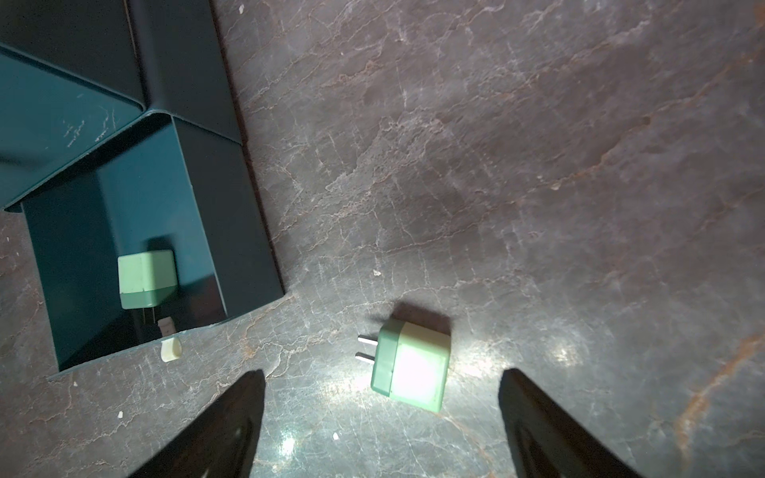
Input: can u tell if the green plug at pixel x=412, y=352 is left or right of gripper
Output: right
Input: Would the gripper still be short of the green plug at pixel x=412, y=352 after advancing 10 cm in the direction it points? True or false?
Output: false
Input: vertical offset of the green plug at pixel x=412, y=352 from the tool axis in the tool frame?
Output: down by 4.7 cm
